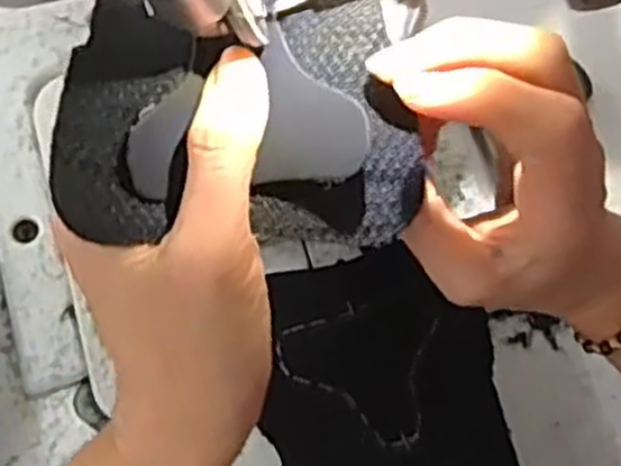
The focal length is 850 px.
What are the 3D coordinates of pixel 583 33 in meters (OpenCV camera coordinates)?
(0.144, -0.105, 0.434)

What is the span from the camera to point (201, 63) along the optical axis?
0.801ft

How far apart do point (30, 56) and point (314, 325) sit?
8.15 inches

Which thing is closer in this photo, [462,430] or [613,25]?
[462,430]

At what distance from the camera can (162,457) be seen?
0.254 m

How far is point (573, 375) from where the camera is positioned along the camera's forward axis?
15.72 inches

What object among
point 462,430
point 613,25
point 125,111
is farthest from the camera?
point 613,25

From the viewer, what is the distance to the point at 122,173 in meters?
0.232

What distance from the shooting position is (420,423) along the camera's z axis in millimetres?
340

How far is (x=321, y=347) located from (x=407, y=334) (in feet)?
0.116

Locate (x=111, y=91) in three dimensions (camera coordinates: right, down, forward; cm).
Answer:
(-5.4, -3.9, 23.3)

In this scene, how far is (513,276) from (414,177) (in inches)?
1.94

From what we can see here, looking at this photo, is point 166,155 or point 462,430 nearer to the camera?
point 166,155

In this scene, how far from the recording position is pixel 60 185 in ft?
0.741

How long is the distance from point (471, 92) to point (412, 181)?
38mm

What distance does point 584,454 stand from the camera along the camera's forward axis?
15.31 inches

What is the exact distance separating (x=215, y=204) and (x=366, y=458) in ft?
0.496

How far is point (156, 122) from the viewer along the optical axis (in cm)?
23.5

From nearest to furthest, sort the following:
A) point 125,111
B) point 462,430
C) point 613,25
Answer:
point 125,111, point 462,430, point 613,25

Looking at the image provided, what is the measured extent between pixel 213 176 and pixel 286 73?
40 mm

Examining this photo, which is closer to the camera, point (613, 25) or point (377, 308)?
point (377, 308)

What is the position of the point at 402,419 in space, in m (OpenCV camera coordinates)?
(0.037, 0.073, 0.340)

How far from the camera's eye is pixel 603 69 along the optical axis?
43.1cm
